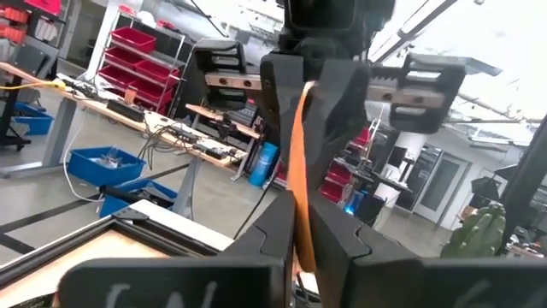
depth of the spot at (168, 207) It's 235.3 cm away.
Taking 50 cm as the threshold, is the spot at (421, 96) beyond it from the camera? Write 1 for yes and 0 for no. 0
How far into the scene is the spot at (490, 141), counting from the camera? I'd say 463.5 cm.
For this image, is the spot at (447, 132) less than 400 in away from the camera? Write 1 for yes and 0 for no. 1
